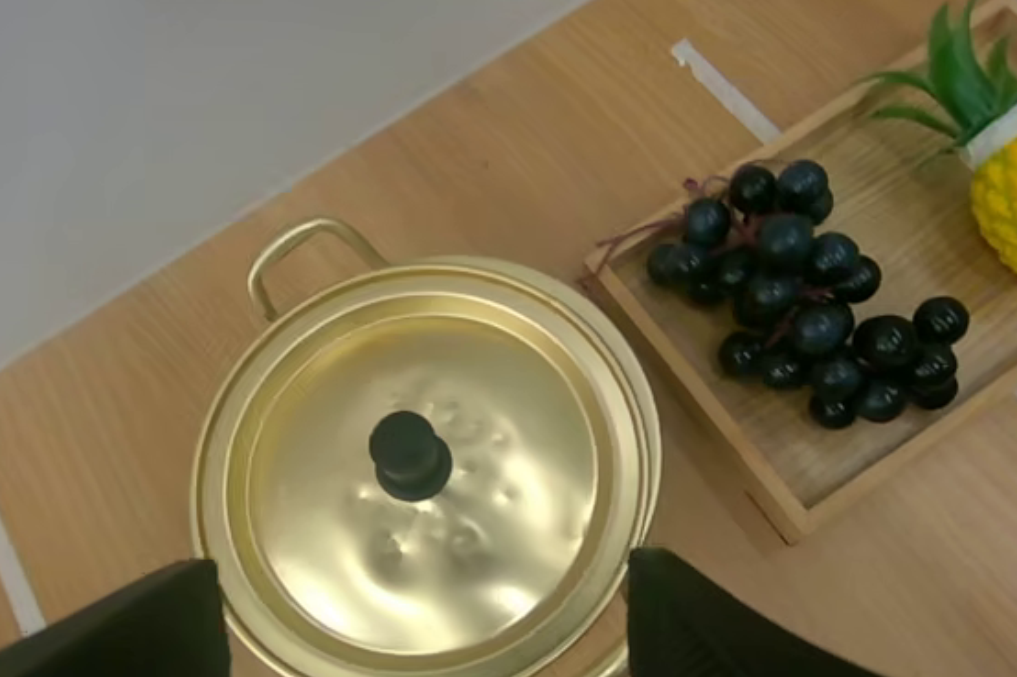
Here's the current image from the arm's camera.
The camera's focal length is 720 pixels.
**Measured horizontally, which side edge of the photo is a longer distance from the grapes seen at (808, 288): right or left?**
Left

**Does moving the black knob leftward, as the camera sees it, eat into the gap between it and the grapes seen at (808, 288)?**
No

